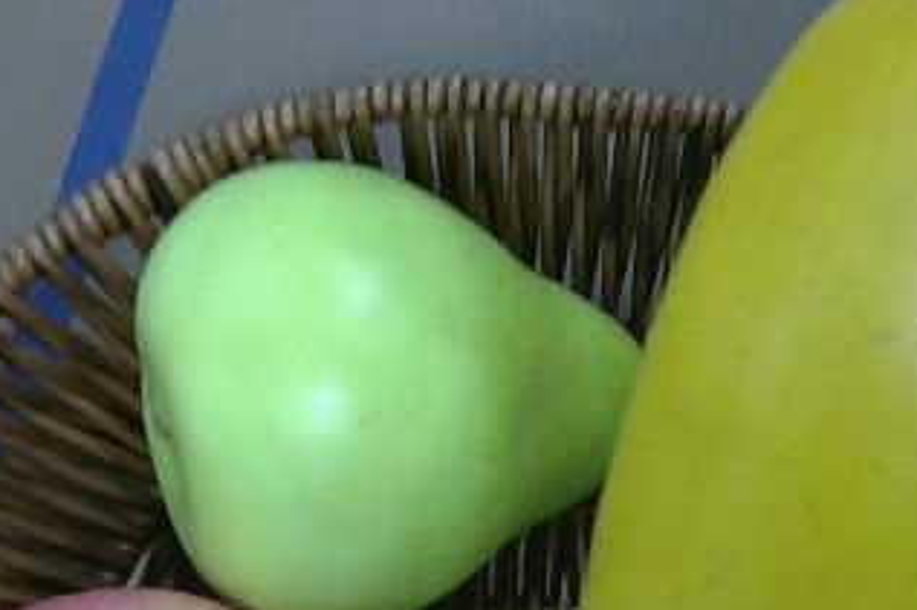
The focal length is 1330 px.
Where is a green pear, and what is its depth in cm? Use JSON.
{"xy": [374, 397], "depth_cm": 18.6}
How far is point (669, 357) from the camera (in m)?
0.103
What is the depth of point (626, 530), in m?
0.103
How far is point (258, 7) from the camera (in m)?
0.273
